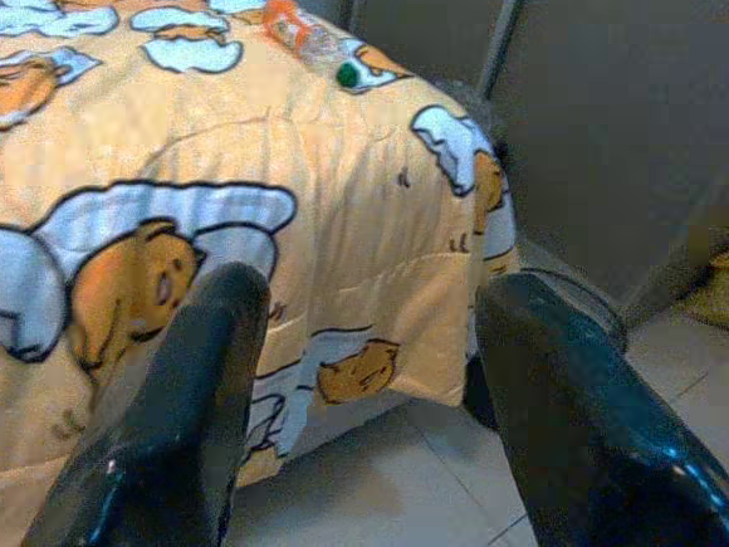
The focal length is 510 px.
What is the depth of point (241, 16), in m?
0.766
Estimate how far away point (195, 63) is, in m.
0.590
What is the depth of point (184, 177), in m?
0.450
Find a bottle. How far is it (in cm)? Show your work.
Position in the image: (285, 22)
Opposite edges: (299, 57), (324, 29)
Span in pixels = sqrt((324 - 299)**2 + (57 - 29)**2) = 38 px
Physical span ~ 5.1 cm
Depth = focal length * physical span / span in pixels = 510 * 5.1 / 38 = 68.4 cm
